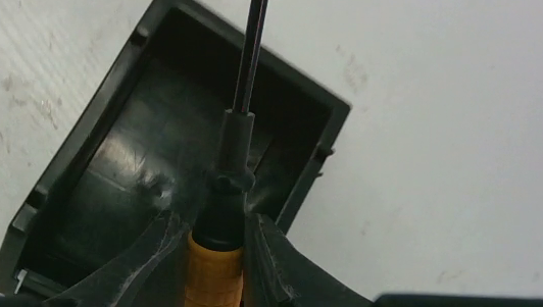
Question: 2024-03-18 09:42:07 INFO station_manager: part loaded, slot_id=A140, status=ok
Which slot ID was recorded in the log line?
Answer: A140

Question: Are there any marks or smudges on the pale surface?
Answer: Yes, a few faint ones.

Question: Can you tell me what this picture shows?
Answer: A gripper holds a screwdriver with an orange and black handle above an open black bin on a scuffed, pale surface.

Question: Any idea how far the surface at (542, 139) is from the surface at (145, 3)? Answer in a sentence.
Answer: The Euclidean distance from the surface at (542, 139) to the surface at (145, 3) measures 350 mm.

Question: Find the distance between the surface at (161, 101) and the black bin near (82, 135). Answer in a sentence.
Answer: A string stretched from the surface at (161, 101) to the black bin near (82, 135) would measure 93 mm.

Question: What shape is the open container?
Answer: Roughly rectangular.

